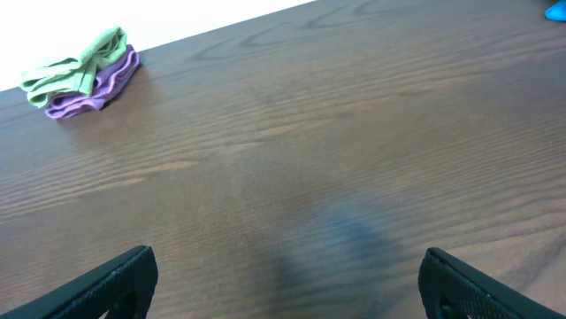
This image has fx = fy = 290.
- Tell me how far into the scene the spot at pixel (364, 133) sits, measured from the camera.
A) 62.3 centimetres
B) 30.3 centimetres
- B
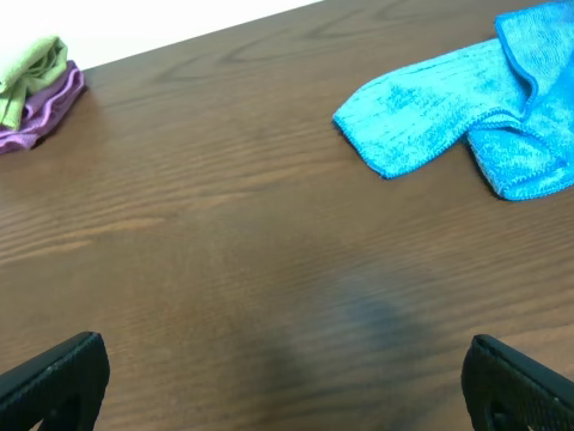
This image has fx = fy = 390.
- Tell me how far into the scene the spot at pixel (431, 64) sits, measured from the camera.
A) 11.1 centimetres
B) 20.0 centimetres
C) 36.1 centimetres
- C
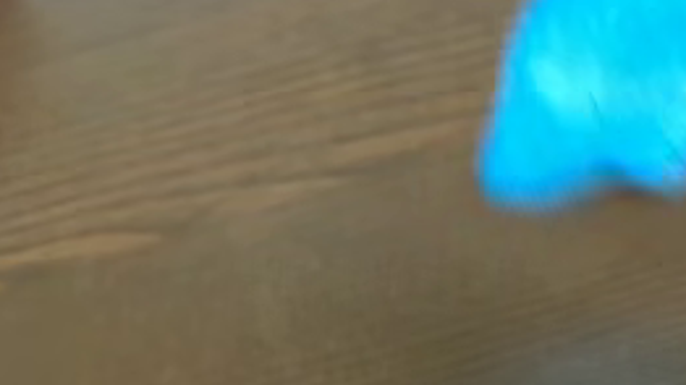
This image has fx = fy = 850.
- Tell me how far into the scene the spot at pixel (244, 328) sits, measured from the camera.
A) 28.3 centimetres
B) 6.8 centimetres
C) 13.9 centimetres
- A
